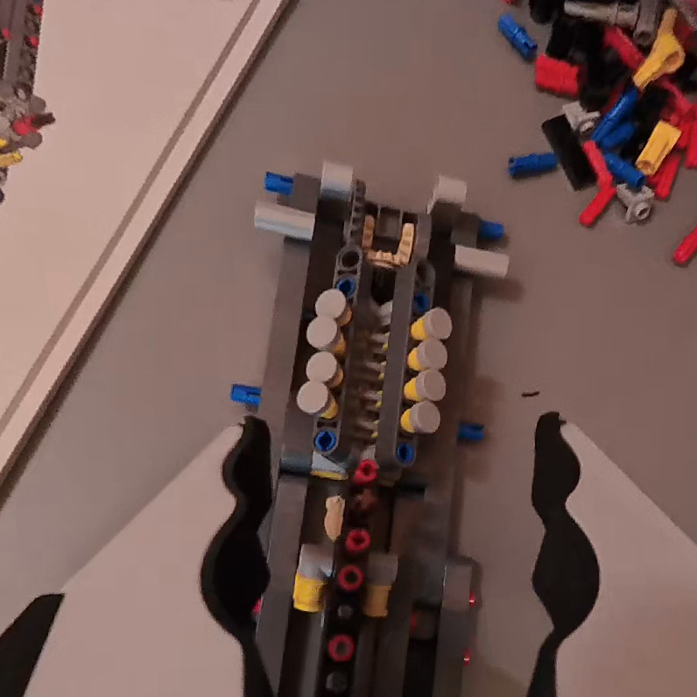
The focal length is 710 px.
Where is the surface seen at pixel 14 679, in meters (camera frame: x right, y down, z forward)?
(-0.038, 0.038, 0.077)

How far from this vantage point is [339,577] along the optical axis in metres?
0.156

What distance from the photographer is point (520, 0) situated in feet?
0.868

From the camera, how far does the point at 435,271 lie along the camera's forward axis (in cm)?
20.8

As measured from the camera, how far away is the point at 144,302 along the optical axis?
21.6 cm

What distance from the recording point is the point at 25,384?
20.1 cm

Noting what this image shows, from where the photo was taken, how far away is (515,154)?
0.795 feet

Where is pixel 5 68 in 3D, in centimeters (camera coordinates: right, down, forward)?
(-9.6, -7.5, 23.7)

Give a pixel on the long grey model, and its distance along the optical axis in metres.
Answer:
(370, 489), 0.166 metres

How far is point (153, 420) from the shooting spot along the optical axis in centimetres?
20.3

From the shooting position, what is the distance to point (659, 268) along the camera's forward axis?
23.1 centimetres
